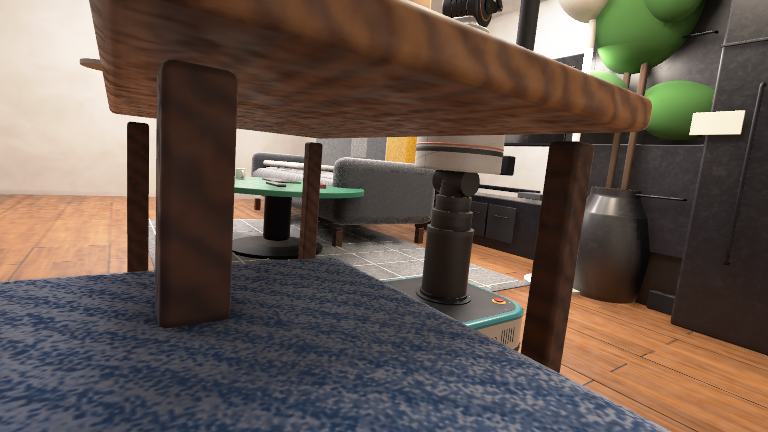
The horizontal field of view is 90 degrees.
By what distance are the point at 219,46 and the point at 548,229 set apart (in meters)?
0.50

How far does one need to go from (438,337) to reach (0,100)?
5588 mm

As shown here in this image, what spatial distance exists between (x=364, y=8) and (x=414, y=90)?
0.14 meters

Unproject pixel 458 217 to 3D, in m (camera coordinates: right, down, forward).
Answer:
(0.246, 0.005, 1.264)

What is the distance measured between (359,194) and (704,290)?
183.2cm

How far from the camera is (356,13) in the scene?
0.869 feet

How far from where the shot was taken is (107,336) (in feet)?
0.85

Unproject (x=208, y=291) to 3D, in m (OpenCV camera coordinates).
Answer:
(-0.133, 0.057, 0.290)

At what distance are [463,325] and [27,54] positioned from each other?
220.74 inches

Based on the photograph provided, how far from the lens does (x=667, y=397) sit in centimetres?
119.7

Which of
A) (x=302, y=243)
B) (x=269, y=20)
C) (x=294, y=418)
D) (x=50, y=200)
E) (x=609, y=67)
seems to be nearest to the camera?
(x=294, y=418)

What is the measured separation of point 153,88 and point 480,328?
1.01 m

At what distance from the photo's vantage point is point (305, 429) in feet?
0.61

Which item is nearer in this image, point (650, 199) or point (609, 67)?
point (650, 199)

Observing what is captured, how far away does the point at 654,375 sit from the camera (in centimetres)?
133.2

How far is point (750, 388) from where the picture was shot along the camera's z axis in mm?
1299

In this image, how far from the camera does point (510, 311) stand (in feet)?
4.16

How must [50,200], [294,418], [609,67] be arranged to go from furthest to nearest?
[50,200] → [609,67] → [294,418]

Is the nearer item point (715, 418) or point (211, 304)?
point (211, 304)

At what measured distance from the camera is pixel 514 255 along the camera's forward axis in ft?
10.40

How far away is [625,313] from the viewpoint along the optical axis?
1957mm

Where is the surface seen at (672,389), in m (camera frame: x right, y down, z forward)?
(0.941, 0.566, 1.248)
